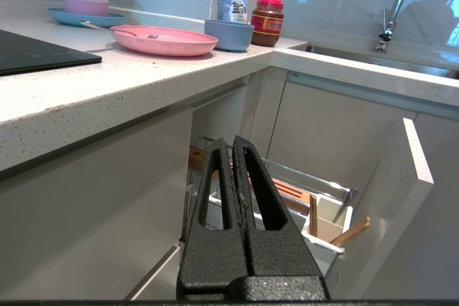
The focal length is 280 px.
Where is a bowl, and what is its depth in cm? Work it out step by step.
Pixel: (233, 33)
Edges: (204, 32), (251, 39)
Span in the image = √((251 - 204)² + (39 - 32)²) = 48 px
Real span ≈ 10.7 cm
Distance from the camera = focal length · real span / span in the image = 280 · 10.7 / 48 = 62.4 cm
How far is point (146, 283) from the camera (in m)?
0.560
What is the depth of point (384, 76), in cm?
61.6
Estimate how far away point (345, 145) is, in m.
0.732
